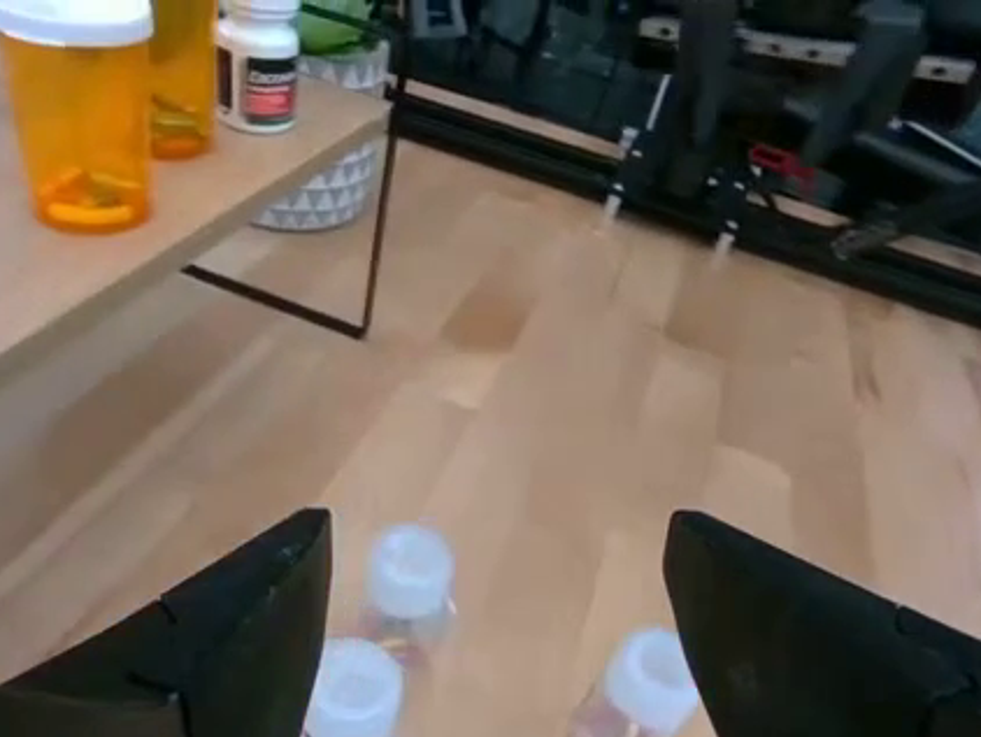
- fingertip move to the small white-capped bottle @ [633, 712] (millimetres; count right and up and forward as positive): [+62, -128, +116]
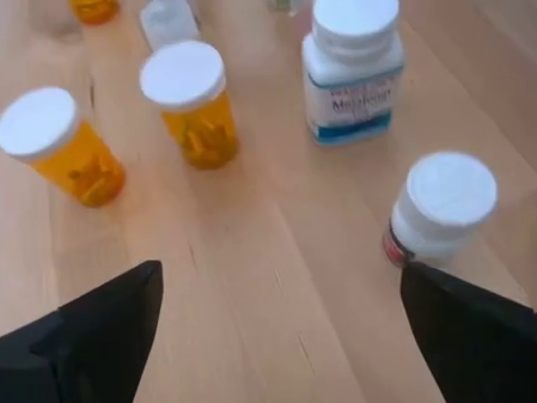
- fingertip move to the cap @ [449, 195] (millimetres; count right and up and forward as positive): [+65, +10, +45]
